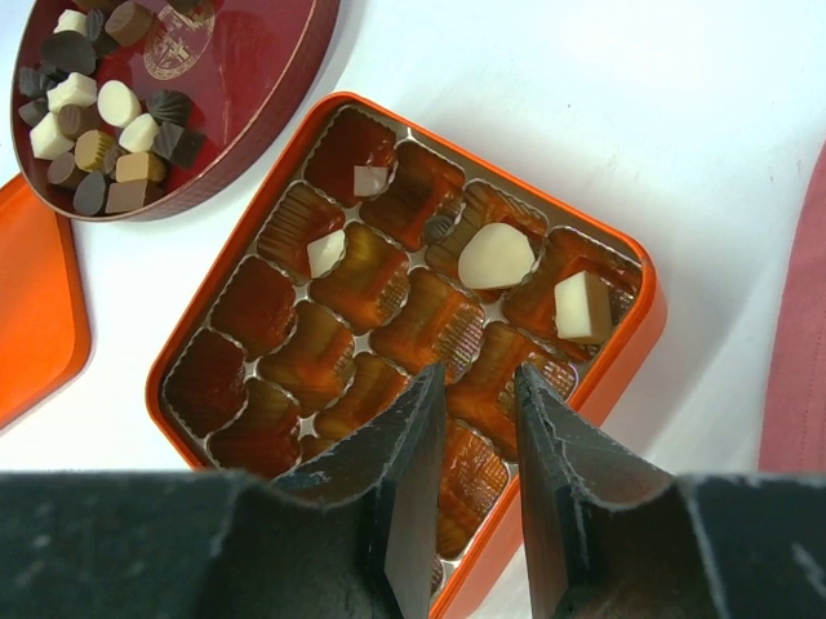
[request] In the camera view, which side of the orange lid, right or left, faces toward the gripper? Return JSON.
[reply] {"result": "right"}
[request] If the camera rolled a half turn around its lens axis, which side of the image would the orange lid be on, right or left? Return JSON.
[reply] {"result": "right"}
